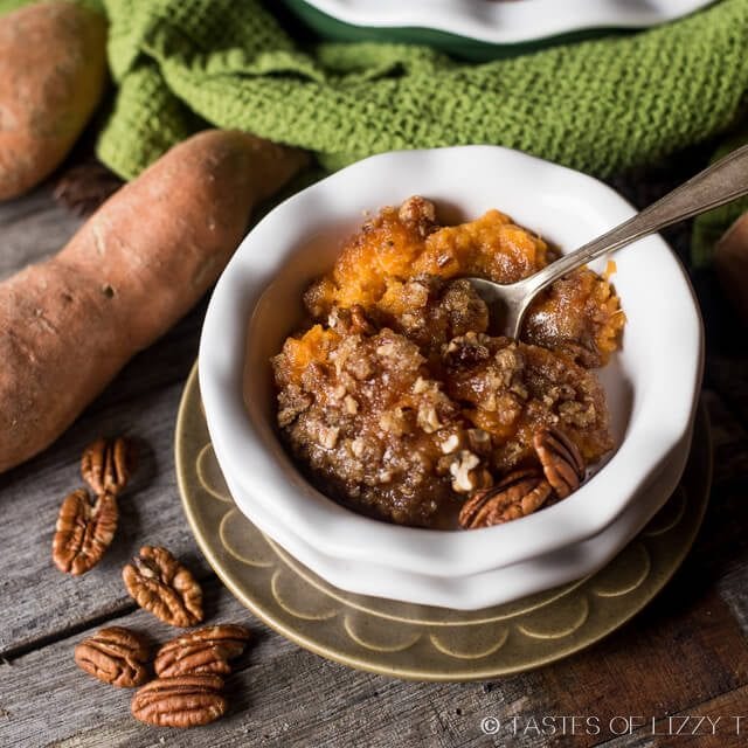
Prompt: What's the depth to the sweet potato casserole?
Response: 0.417 m

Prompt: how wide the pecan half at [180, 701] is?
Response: 0.015 m

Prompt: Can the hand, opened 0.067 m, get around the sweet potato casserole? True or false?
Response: false

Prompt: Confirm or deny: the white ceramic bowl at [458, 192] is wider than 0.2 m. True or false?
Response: false

